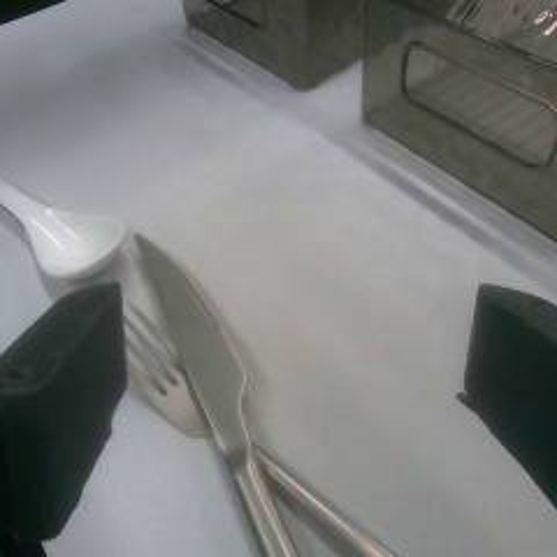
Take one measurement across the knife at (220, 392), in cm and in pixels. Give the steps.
Physical span ≈ 1.8 cm
Opposite edges: (201, 401), (244, 383)
Apparent span = √((244 - 201)² + (401 - 383)²) = 47 px
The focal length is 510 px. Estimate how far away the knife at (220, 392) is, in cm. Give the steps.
Distance from the camera = focal length × physical span / apparent span = 510 × 1.8 / 47 = 19.5 cm
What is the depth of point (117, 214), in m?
0.278
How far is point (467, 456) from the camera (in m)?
0.178
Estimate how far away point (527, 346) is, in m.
0.082
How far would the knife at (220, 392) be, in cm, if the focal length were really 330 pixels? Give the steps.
Distance from the camera = focal length × physical span / apparent span = 330 × 1.8 / 47 = 12.6 cm
